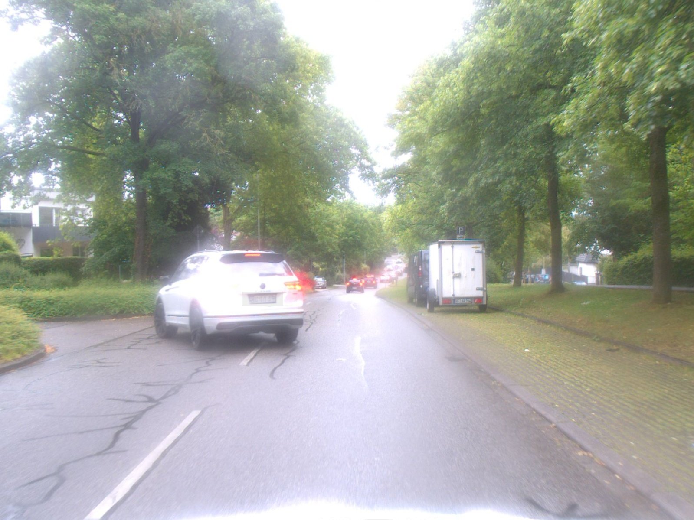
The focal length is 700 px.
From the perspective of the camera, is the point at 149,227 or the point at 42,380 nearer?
the point at 42,380

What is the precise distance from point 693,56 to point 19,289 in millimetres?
23190

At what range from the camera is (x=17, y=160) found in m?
25.6

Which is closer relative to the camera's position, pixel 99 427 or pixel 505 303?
pixel 99 427

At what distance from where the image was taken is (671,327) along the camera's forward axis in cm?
1182

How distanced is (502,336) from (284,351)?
14.4ft

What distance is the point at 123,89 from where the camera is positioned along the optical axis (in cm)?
2413

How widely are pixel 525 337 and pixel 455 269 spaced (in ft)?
24.0

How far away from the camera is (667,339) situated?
35.7 feet

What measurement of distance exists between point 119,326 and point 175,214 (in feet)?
42.7

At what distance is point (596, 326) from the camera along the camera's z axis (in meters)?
13.5

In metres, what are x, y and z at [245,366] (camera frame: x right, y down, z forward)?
(-1.42, 1.43, 9.91)

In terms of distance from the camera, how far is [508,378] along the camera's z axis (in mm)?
8759

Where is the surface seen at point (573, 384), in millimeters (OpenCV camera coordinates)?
(2736, 1430, 8372)

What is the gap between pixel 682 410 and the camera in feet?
21.8

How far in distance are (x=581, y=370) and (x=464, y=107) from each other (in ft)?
19.2

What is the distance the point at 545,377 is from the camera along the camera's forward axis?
8.79 meters

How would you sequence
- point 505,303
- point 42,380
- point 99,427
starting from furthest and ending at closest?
1. point 505,303
2. point 42,380
3. point 99,427

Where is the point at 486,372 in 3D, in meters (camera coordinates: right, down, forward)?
(1.93, 1.48, 9.61)

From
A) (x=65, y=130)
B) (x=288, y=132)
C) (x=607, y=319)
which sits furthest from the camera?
(x=288, y=132)

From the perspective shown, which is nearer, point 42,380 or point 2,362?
point 42,380

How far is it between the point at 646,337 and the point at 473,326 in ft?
15.1

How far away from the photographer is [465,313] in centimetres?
1999
